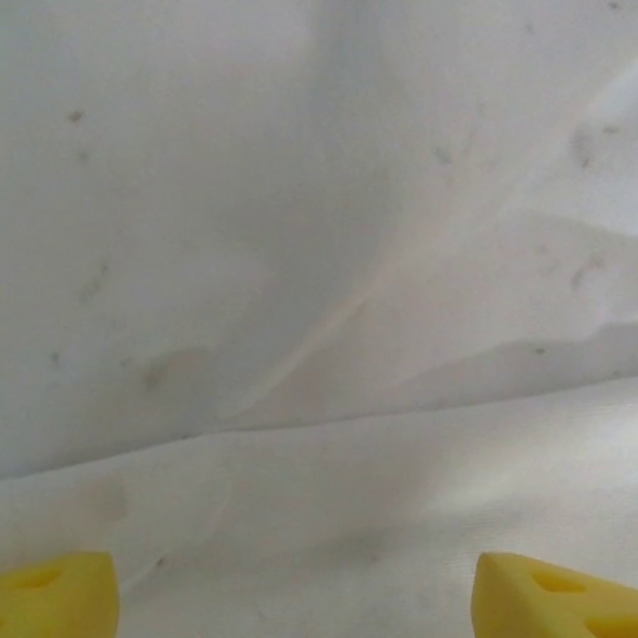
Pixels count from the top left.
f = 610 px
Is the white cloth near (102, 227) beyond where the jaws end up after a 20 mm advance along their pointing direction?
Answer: yep
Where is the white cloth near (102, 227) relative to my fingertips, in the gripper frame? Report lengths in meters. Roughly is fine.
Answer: left 0.03 m, up 0.05 m, forward 0.04 m
